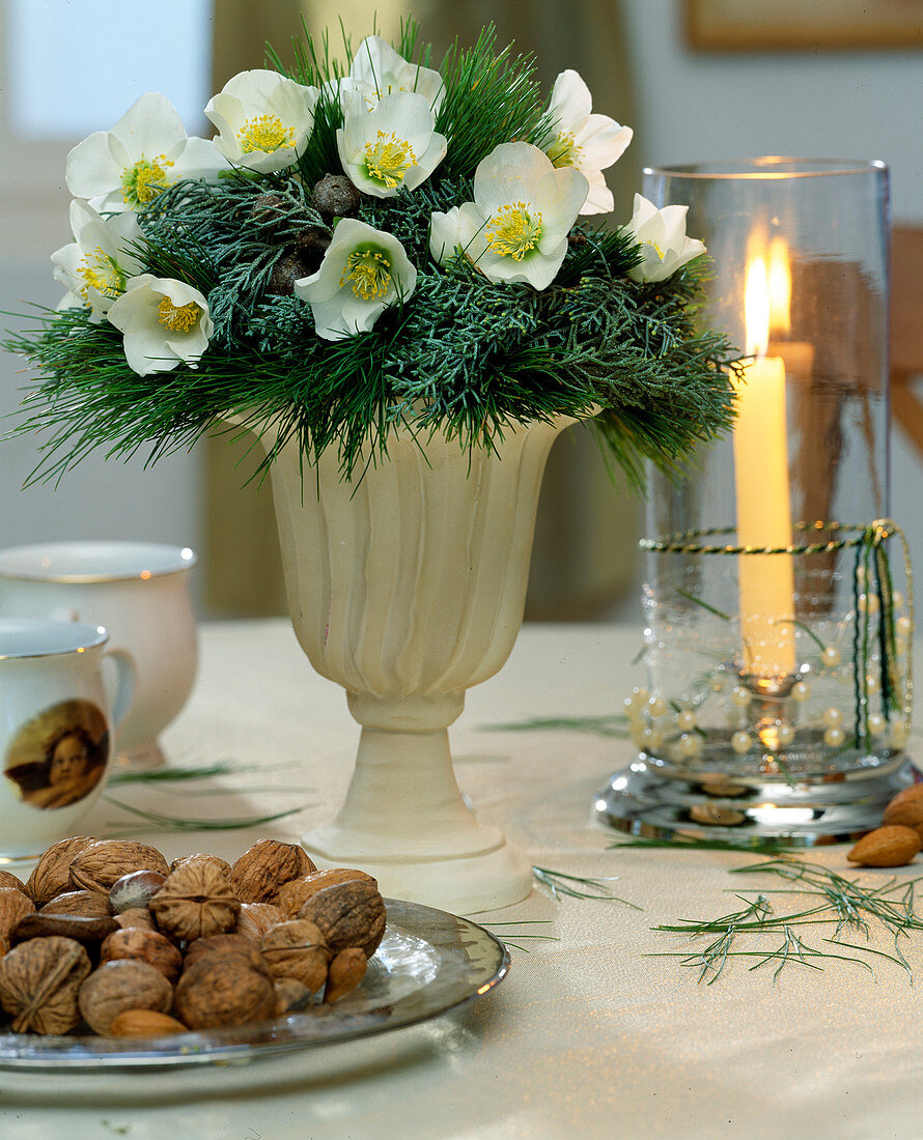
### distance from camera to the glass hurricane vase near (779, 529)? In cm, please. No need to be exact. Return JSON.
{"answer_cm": 111}

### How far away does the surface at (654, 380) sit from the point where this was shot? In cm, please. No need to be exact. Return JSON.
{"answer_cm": 97}

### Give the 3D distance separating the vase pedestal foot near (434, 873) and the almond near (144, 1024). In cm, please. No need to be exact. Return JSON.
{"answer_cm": 25}

